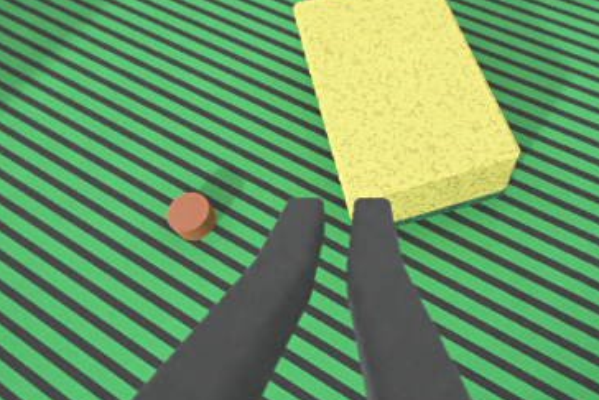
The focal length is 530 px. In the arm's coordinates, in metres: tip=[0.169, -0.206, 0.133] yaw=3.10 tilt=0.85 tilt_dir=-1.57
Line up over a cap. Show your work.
Cap: at (191, 216)
Spot straight below the gripper: (366, 311)
Gap right in the image ~ -0.075 m
Gap up in the image ~ 0.037 m
Image right, in the arm's axes = (cos(yaw), sin(yaw)) = (cos(3.10), sin(3.10)) = (-0.999, 0.042)
Image up, in the arm's axes = (-sin(yaw), cos(yaw)) = (-0.042, -0.999)
Move = gap right * image right + gap up * image up = -0.075 * (-0.999, 0.042) + 0.037 * (-0.042, -0.999) = (0.073, -0.040) m
Goal = tip + move = (0.169, -0.206) + (0.073, -0.040) = (0.242, -0.246) m
Length of the move = sqrt(0.073**2 + (-0.040)**2) = 0.083 m
Already lined up (within 0.02 m)? 0.083 >= 0.02, so no
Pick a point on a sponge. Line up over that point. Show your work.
Sponge: at (403, 99)
Spot straight below the gripper: (366, 311)
Gap right in the image ~ 0.017 m
Gap up in the image ~ 0.076 m
Image right, in the arm's axes = (cos(yaw), sin(yaw)) = (cos(3.10), sin(3.10)) = (-0.999, 0.042)
Image up, in the arm's axes = (-sin(yaw), cos(yaw)) = (-0.042, -0.999)
Move = gap right * image right + gap up * image up = 0.017 * (-0.999, 0.042) + 0.076 * (-0.042, -0.999) = (-0.020, -0.075) m
Goal = tip + move = (0.169, -0.206) + (-0.020, -0.075) = (0.149, -0.281) m
Length of the move = sqrt((-0.020)**2 + (-0.075)**2) = 0.078 m
Already lined up (within 0.02 m)? 0.078 >= 0.02, so no
